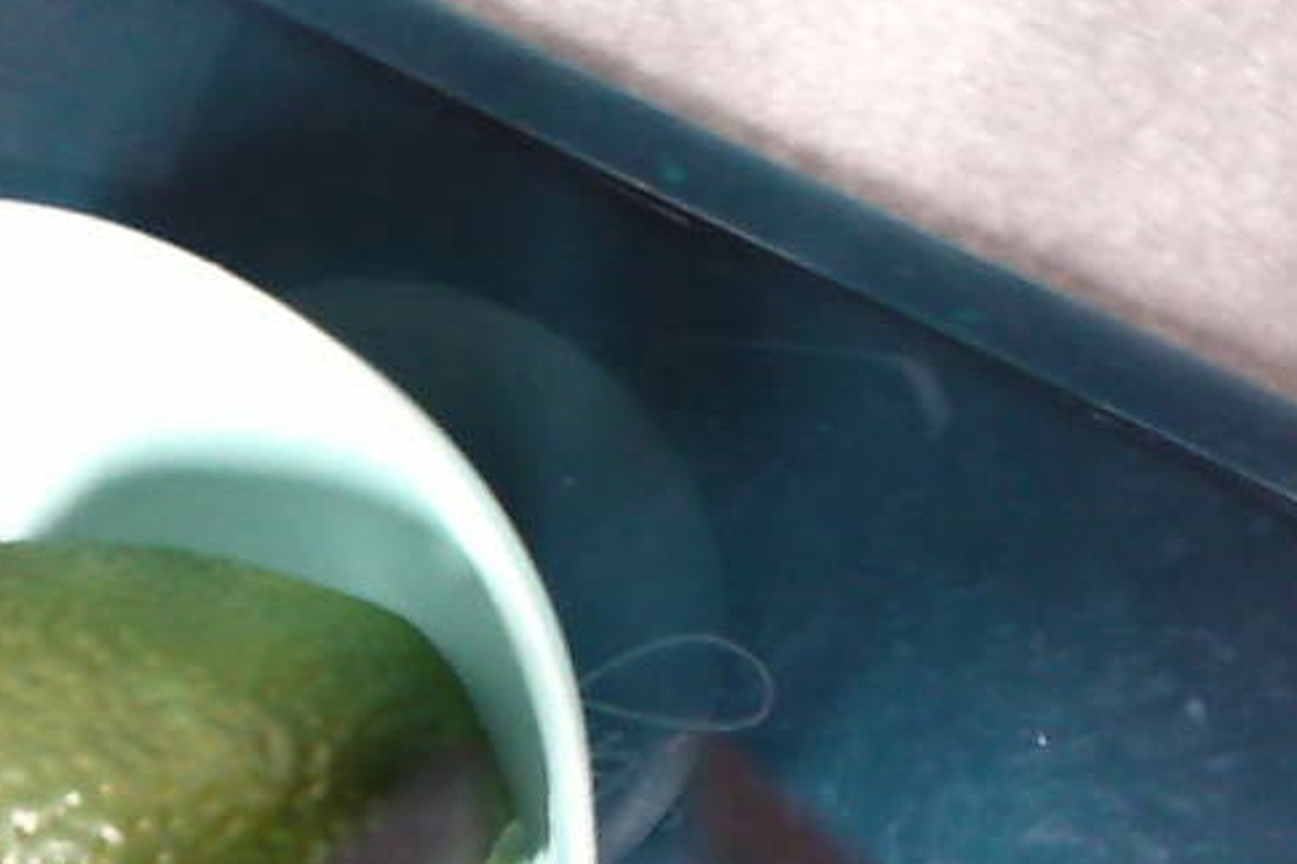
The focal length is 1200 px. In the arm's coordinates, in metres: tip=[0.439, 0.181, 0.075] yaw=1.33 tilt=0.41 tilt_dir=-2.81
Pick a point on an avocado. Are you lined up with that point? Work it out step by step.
Avocado: at (81, 790)
Spot straight below the gripper: (589, 780)
Offset right in the picture: about -0.043 m
Offset up in the picture: about 0.002 m
Picture right, in the arm's axes = (cos(yaw), sin(yaw)) = (cos(1.33), sin(1.33)) = (0.238, 0.971)
Picture up, in the arm's axes = (-sin(yaw), cos(yaw)) = (-0.971, 0.238)
Move = offset right * picture right + offset up * picture up = -0.043 * (0.238, 0.971) + 0.002 * (-0.971, 0.238) = (-0.012, -0.041) m
Goal = tip + move = (0.439, 0.181) + (-0.012, -0.041) = (0.427, 0.140) m
Length of the move = sqrt((-0.012)^2 + (-0.041)^2) = 0.043 m
Lined up (within 0.02 m)? 0.043 >= 0.02, so no
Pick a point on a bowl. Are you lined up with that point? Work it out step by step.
Bowl: at (108, 284)
Spot straight below the gripper: (589, 780)
Offset right in the picture: about -0.046 m
Offset up in the picture: about 0.049 m
Picture right, in the arm's axes = (cos(yaw), sin(yaw)) = (cos(1.33), sin(1.33)) = (0.238, 0.971)
Picture up, in the arm's axes = (-sin(yaw), cos(yaw)) = (-0.971, 0.238)
Move = offset right * picture right + offset up * picture up = -0.046 * (0.238, 0.971) + 0.049 * (-0.971, 0.238) = (-0.059, -0.033) m
Goal = tip + move = (0.439, 0.181) + (-0.059, -0.033) = (0.380, 0.148) m
Length of the move = sqrt((-0.059)^2 + (-0.033)^2) = 0.068 m
Lined up (within 0.02 m)? 0.068 >= 0.02, so no
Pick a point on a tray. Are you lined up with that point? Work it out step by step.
Tray: at (988, 659)
Spot straight below the gripper: (589, 780)
Offset right in the picture: about 0.042 m
Offset up in the picture: about 0.009 m
Picture right, in the arm's axes = (cos(yaw), sin(yaw)) = (cos(1.33), sin(1.33)) = (0.238, 0.971)
Picture up, in the arm's axes = (-sin(yaw), cos(yaw)) = (-0.971, 0.238)
Move = offset right * picture right + offset up * picture up = 0.042 * (0.238, 0.971) + 0.009 * (-0.971, 0.238) = (0.001, 0.043) m
Goal = tip + move = (0.439, 0.181) + (0.001, 0.043) = (0.440, 0.224) m
Length of the move = sqrt(0.001^2 + 0.043^2) = 0.043 m
Lined up (within 0.02 m)? 0.043 >= 0.02, so no
